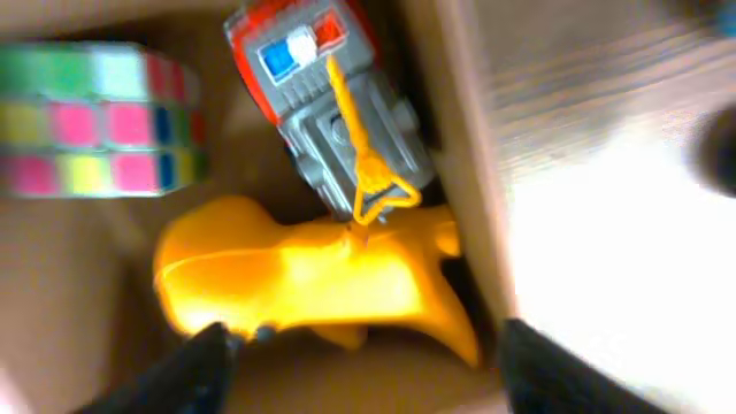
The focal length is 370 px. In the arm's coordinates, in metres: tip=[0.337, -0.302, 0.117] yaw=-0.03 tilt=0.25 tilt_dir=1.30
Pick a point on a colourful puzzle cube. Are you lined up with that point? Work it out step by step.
Colourful puzzle cube: at (98, 121)
Going straight down, the gripper lands at: (359, 259)
Error right in the picture ≈ -0.102 m
Error up in the picture ≈ 0.055 m
Picture right, in the arm's axes = (cos(yaw), sin(yaw)) = (cos(-0.03), sin(-0.03)) = (1.000, -0.030)
Picture up, in the arm's axes = (-sin(yaw), cos(yaw)) = (0.030, 1.000)
Move = error right × picture right + error up × picture up = -0.102 × (1.000, -0.030) + 0.055 × (0.030, 1.000) = (-0.100, 0.058) m
Goal = tip + move = (0.337, -0.302) + (-0.100, 0.058) = (0.237, -0.244) m
Length of the move = √((-0.100)² + 0.058²) = 0.116 m
Lined up (within 0.02 m)? 0.116 ≥ 0.02, so no
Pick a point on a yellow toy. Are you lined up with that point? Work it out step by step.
Yellow toy: at (306, 282)
Going straight down, the gripper lands at: (359, 259)
Error right in the picture ≈ -0.023 m
Error up in the picture ≈ -0.011 m
Picture right, in the arm's axes = (cos(yaw), sin(yaw)) = (cos(-0.03), sin(-0.03)) = (1.000, -0.030)
Picture up, in the arm's axes = (-sin(yaw), cos(yaw)) = (0.030, 1.000)
Move = error right × picture right + error up × picture up = -0.023 × (1.000, -0.030) + (-0.011) × (0.030, 1.000) = (-0.023, -0.010) m
Goal = tip + move = (0.337, -0.302) + (-0.023, -0.010) = (0.314, -0.312) m
Length of the move = √((-0.023)² + (-0.010)²) = 0.025 m
Lined up (within 0.02 m)? 0.025 ≥ 0.02, so no
